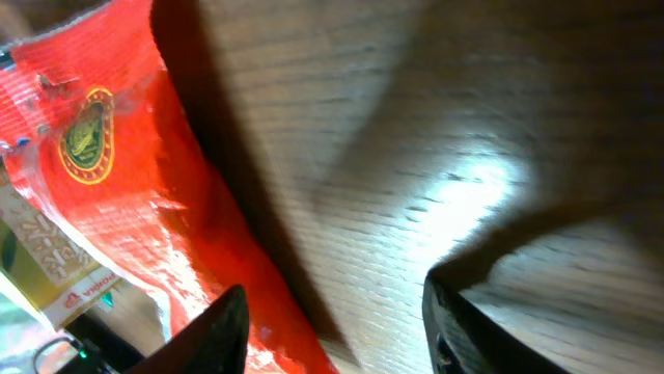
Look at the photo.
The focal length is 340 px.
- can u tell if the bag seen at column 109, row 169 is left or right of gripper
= left
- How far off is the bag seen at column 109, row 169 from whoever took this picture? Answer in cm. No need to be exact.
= 9
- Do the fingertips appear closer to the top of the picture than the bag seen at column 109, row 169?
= no
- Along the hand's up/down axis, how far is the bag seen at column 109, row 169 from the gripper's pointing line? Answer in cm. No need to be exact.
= up: 4
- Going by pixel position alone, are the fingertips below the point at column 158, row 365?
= no
